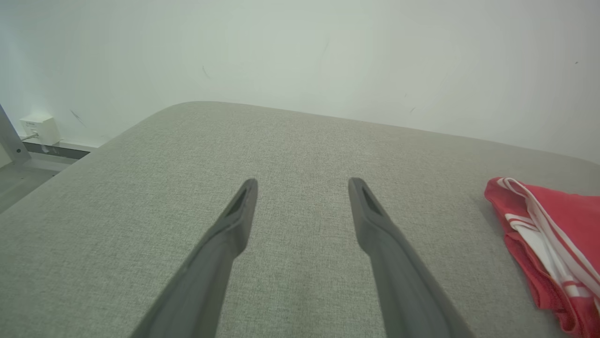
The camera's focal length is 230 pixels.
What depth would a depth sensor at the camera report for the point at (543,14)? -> ~48.6 cm
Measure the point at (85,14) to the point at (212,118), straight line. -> ~51.6 cm
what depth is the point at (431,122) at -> ~64.4 cm
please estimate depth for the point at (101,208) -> ~22.0 cm
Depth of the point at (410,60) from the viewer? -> ~56.6 cm
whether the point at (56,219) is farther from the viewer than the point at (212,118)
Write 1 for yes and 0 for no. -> 0
